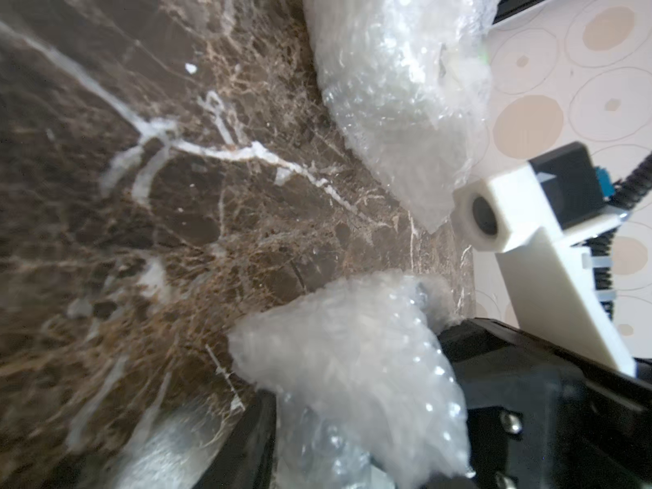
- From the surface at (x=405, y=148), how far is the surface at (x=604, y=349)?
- 4.9 in
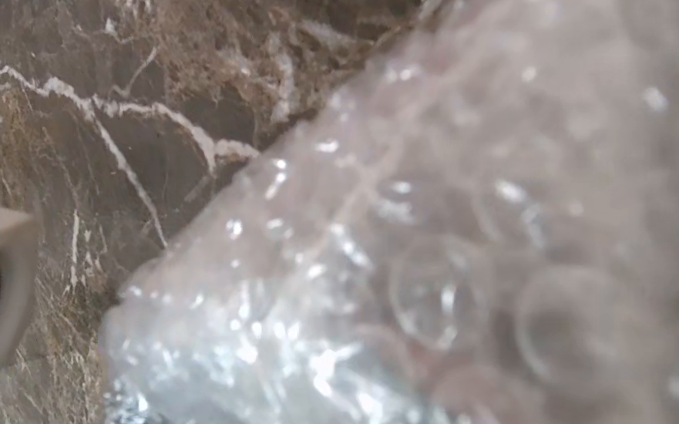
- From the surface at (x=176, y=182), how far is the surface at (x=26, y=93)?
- 6.5 in
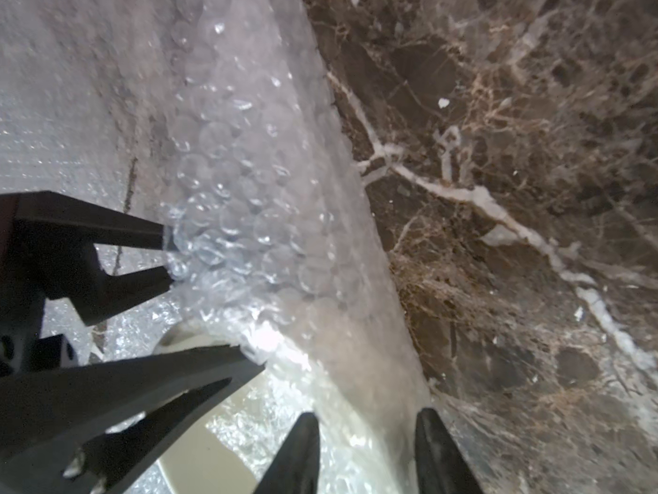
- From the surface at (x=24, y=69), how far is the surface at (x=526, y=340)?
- 13.1 in
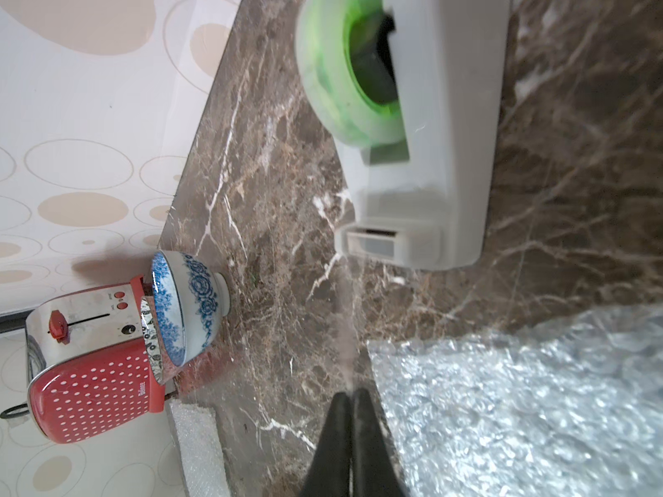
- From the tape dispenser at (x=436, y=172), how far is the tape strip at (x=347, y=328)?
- 4.7 in
